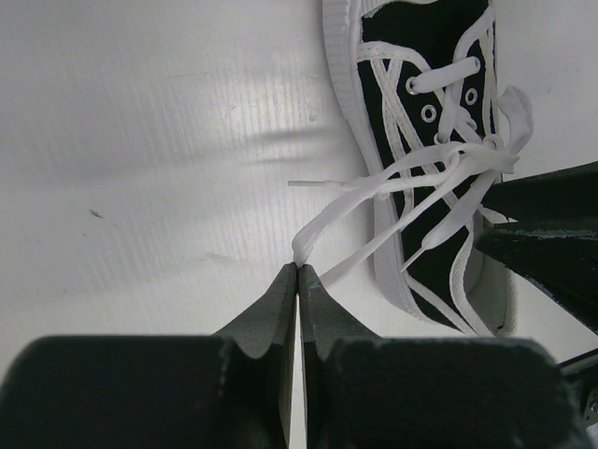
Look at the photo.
What's the range from the camera to the spot at pixel (308, 156)? Answer in a sentence.
Answer: The distance from the camera to the spot at pixel (308, 156) comes out to 22.7 centimetres.
Work out whether the spot at pixel (547, 150) or the spot at pixel (69, 168) is the more distant one. Answer in a sentence.
Answer: Between the spot at pixel (547, 150) and the spot at pixel (69, 168), the object deeper in the scene is the spot at pixel (547, 150).
So how far is the spot at pixel (497, 325) from the spot at pixel (547, 150)? Answer in a sentence.
Answer: The distance separating the spot at pixel (497, 325) and the spot at pixel (547, 150) is roughly 15.9 centimetres.
Can you tell how far the spot at pixel (162, 396) is from the camera? Answer in a sentence.
Answer: From the look of it, the spot at pixel (162, 396) is 3.0 centimetres from the camera.
